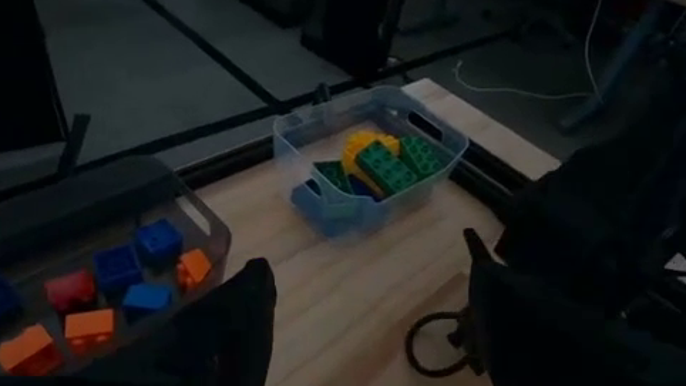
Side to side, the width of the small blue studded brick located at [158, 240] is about 3.8 centimetres.
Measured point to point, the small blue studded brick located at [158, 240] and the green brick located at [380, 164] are 23.2 centimetres apart.
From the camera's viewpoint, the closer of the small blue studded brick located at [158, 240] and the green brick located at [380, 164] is the small blue studded brick.
